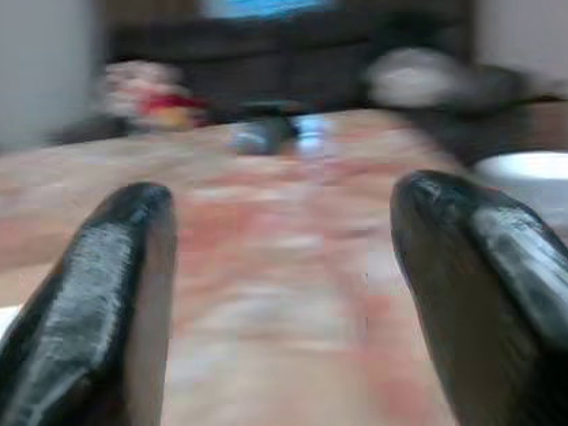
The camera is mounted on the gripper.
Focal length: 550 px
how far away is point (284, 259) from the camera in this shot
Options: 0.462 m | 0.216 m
0.462 m
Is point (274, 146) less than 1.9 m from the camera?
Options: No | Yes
Yes
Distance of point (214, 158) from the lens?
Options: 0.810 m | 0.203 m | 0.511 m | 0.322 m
0.810 m
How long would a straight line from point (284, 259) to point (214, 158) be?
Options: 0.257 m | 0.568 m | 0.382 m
0.382 m
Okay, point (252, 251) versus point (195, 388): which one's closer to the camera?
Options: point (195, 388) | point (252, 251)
point (195, 388)
